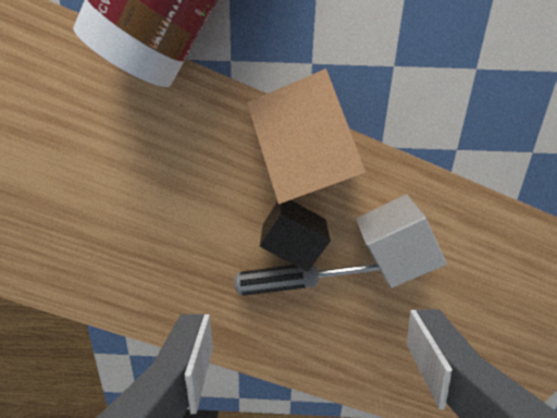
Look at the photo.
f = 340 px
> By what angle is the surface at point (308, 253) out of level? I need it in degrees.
0°
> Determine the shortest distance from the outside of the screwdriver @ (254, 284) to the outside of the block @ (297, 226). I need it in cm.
1.0 cm
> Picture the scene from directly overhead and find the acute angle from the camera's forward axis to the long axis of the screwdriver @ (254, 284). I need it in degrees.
76°
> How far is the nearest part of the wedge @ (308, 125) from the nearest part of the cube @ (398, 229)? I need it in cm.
4.1 cm
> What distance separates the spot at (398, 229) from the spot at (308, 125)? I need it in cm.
7.9 cm
